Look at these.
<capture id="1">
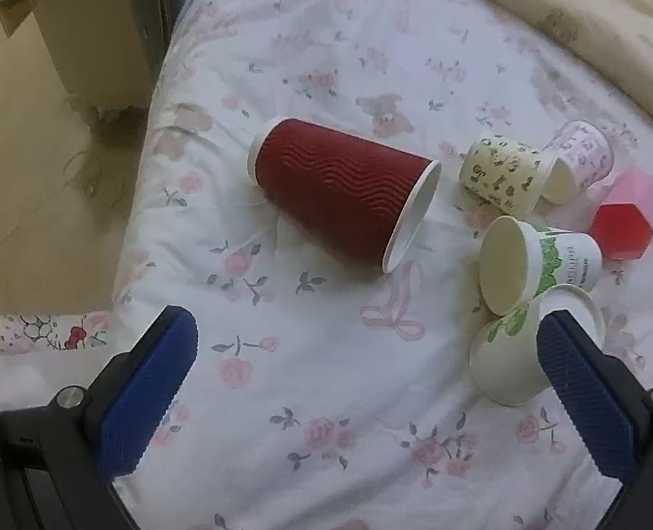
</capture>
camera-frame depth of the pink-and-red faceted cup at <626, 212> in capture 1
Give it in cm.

28.0 cm

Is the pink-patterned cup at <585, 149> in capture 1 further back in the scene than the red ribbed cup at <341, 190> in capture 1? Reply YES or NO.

YES

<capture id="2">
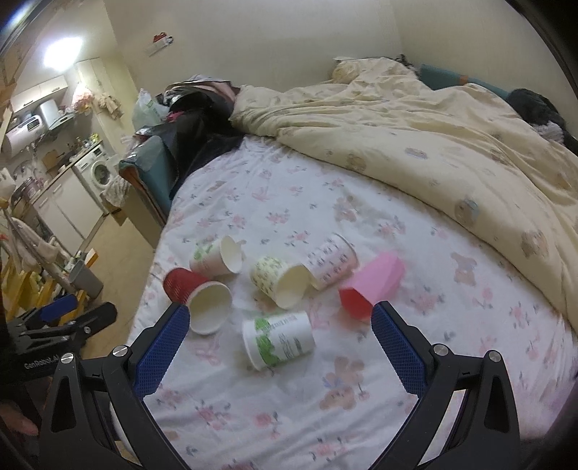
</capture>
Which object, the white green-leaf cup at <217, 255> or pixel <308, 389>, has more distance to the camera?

the white green-leaf cup at <217, 255>

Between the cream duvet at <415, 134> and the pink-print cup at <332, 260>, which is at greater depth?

the cream duvet

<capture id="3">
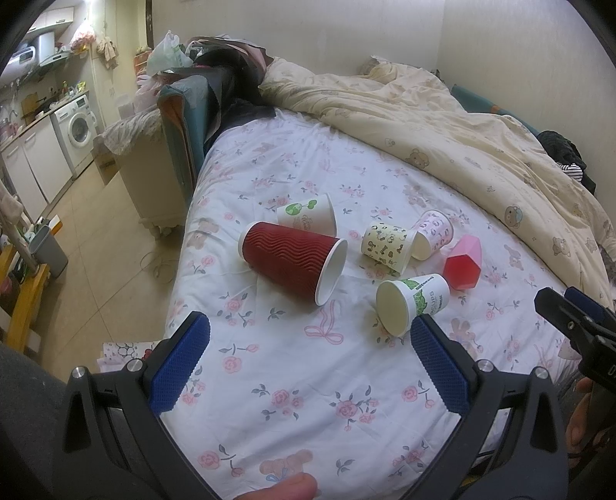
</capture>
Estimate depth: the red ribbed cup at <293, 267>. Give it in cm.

26.4 cm

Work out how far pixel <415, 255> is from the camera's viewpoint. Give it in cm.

35.4 cm

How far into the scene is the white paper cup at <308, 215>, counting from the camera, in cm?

33.1 cm

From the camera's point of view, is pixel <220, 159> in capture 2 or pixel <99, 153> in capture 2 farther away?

pixel <99, 153> in capture 2

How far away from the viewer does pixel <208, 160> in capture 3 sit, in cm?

50.2 cm

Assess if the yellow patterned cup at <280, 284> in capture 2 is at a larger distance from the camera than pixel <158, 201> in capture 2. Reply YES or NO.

NO

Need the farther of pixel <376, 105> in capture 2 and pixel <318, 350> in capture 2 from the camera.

pixel <376, 105> in capture 2

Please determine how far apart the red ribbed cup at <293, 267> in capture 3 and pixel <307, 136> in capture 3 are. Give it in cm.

50.6 cm

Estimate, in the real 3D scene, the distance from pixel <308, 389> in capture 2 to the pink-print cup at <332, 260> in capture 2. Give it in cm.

17.9 cm

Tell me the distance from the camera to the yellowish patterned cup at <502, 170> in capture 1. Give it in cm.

29.0 cm

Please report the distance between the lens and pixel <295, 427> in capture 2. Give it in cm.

19.7 cm

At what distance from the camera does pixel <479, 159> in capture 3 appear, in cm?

51.5 cm

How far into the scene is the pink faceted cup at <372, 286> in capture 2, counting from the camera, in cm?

26.0 cm

